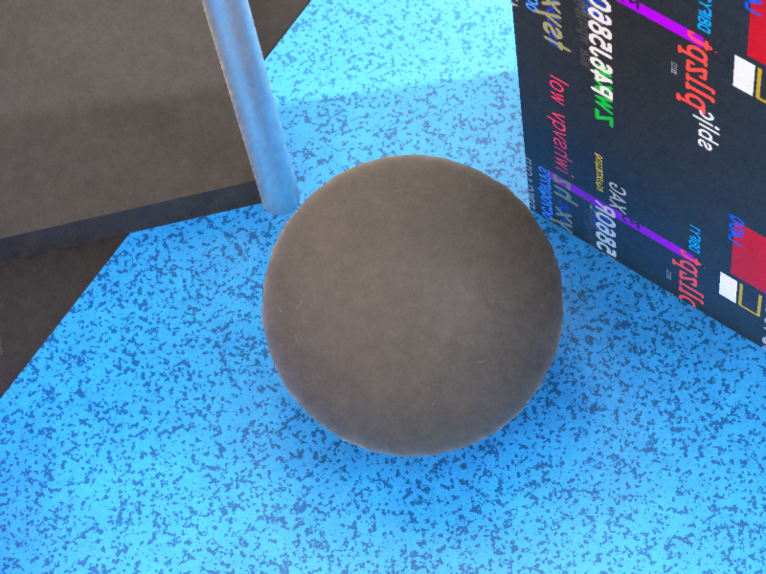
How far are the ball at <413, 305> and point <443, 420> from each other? about 0.028 m
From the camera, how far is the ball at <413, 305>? about 0.461 m
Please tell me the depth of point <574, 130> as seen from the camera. about 0.492 m
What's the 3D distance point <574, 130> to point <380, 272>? about 0.060 m
